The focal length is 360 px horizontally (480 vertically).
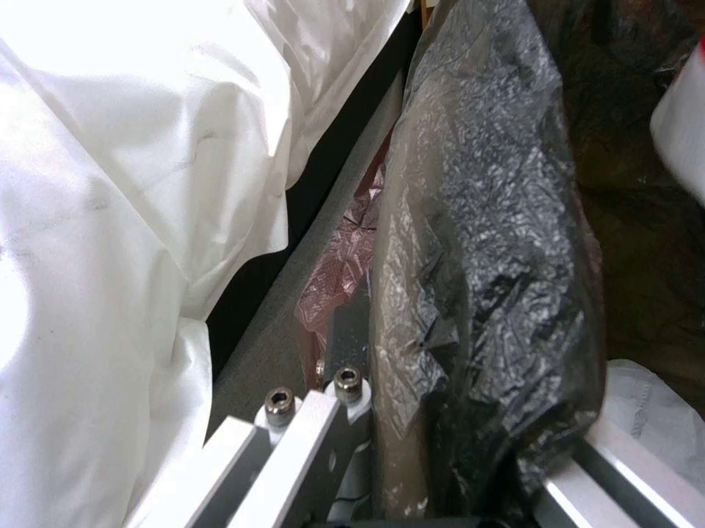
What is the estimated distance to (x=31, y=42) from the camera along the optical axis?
0.24 m

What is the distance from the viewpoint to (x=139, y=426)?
253mm

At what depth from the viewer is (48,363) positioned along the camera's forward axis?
0.664 feet

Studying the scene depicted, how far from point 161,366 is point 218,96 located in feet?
0.56

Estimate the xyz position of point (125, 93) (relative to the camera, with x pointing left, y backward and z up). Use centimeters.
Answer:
(16.2, -25.8, 9.4)

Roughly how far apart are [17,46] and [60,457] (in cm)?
20.1

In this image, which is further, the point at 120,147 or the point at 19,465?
the point at 120,147

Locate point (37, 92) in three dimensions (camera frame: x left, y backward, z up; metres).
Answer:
(0.205, -0.234, 0.086)

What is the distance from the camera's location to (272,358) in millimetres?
552

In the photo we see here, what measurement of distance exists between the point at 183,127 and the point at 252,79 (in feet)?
0.25

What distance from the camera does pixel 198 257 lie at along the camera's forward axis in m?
0.31

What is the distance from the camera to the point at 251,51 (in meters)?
0.33

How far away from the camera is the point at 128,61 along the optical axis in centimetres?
26.2

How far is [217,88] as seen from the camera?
29.5cm

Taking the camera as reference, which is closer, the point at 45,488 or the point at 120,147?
the point at 45,488

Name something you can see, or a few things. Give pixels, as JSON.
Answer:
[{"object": "black liner", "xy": [485, 242]}]

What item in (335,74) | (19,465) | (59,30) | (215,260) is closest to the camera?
(19,465)

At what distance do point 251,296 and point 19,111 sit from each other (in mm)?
301
